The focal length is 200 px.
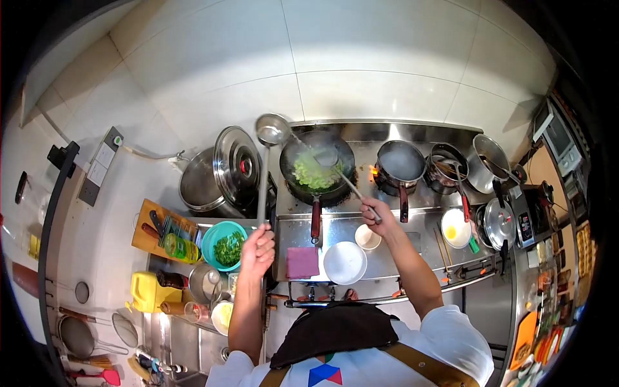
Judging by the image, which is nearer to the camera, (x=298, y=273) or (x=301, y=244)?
(x=298, y=273)

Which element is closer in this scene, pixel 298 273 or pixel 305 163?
pixel 298 273

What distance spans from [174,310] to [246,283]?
626 mm

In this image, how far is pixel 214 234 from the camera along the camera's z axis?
31.93 inches

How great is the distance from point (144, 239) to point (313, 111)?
3.232ft

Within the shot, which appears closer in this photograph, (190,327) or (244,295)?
(244,295)

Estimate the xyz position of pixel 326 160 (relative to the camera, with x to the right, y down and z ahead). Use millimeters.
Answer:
(108, -150, 846)

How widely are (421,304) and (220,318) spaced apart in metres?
0.764

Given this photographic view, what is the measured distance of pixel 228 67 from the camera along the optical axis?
728mm

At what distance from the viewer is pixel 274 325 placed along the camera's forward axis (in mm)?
1421

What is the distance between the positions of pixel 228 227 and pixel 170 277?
36.3cm

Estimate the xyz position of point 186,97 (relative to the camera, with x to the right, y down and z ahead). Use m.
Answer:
(-0.627, -0.530, 0.851)

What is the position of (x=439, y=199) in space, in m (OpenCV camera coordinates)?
(0.717, 0.024, 0.852)

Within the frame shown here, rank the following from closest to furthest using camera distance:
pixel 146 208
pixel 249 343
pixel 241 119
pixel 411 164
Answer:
pixel 249 343 < pixel 146 208 < pixel 411 164 < pixel 241 119

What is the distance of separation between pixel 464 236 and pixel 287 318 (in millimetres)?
1404

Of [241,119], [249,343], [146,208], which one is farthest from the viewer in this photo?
[241,119]

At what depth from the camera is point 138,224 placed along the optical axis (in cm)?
63.1

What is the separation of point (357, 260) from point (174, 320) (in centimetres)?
104.1

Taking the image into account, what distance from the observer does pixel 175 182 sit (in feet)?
3.372

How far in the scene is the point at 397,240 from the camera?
1.535ft

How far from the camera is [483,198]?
78.0 cm

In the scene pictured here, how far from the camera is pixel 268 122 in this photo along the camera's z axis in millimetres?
734

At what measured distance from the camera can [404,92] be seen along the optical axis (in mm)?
675
